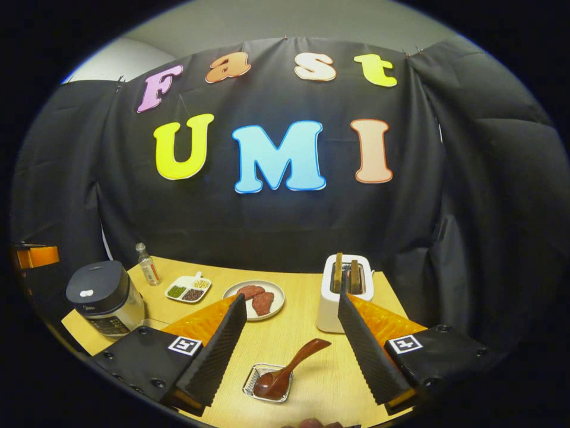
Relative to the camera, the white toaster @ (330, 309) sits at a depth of 367 mm.
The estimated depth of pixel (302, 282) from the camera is 643 mm.
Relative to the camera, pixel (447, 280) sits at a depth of 502 mm.
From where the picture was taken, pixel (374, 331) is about 77 mm away.
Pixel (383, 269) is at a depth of 769 mm.
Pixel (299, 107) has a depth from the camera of 652 mm.
